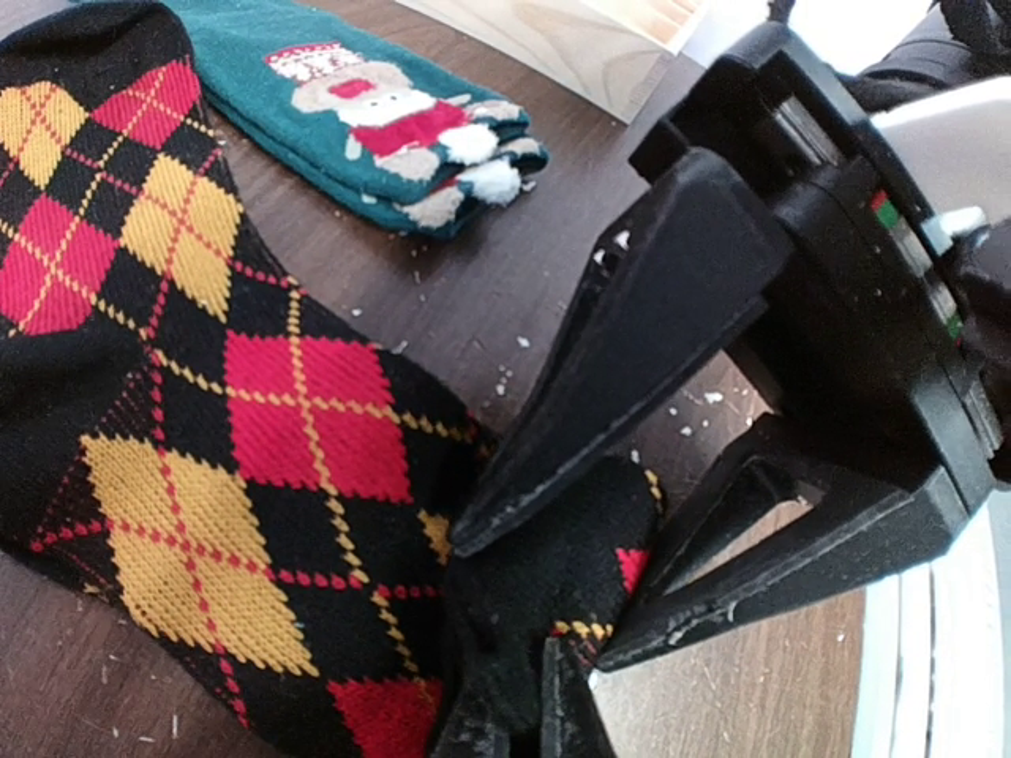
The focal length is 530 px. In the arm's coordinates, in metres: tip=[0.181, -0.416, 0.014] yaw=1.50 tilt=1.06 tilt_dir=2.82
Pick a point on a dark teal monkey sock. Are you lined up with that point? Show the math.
Dark teal monkey sock: at (365, 112)
Spot straight below the gripper: (525, 664)
Gap right in the image ≈ -0.060 m
Gap up in the image ≈ 0.159 m
Image right, in the arm's axes = (cos(yaw), sin(yaw)) = (cos(1.50), sin(1.50)) = (0.071, 0.997)
Image up, in the arm's axes = (-sin(yaw), cos(yaw)) = (-0.997, 0.071)
Move = gap right * image right + gap up * image up = -0.060 * (0.071, 0.997) + 0.159 * (-0.997, 0.071) = (-0.163, -0.049) m
New position = tip + move = (0.181, -0.416) + (-0.163, -0.049) = (0.018, -0.465) m
Distance to move = sqrt((-0.163)^2 + (-0.049)^2) = 0.170 m
Lined up (within 0.02 m)? 0.170 >= 0.02, so no
